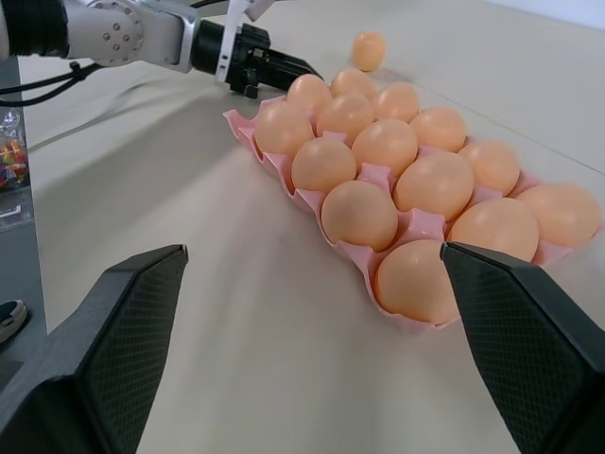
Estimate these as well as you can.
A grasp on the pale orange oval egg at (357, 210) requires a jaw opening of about 3.9 cm.
